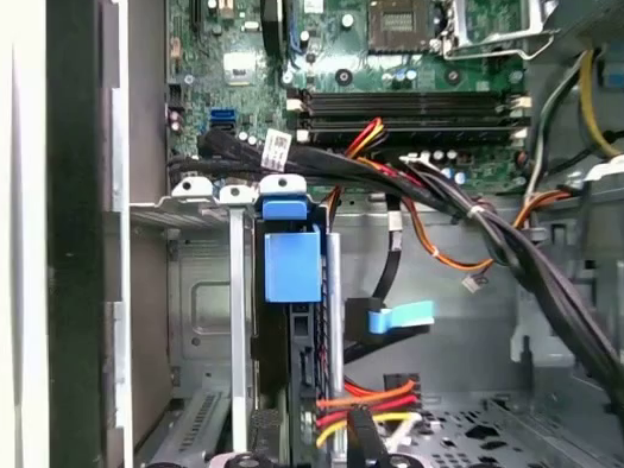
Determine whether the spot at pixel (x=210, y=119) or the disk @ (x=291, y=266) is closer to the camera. disk @ (x=291, y=266)
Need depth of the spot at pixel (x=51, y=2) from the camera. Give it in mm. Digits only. 158
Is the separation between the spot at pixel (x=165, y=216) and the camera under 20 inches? yes
